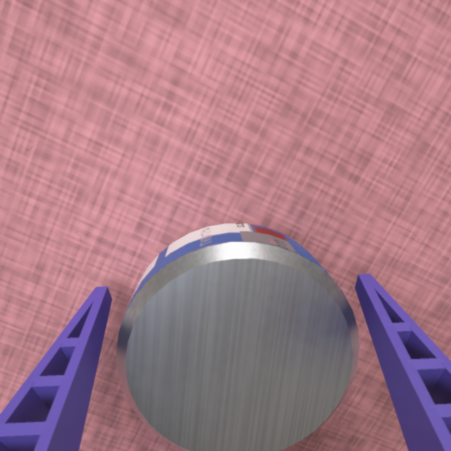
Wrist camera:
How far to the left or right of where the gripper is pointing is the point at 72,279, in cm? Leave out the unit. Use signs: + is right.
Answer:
-6.5
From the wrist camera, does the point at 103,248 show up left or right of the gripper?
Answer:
left
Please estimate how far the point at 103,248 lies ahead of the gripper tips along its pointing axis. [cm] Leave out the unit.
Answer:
1.7
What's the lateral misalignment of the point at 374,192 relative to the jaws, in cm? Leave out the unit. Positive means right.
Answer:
+5.8
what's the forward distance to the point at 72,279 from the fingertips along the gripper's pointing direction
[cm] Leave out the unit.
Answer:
1.1
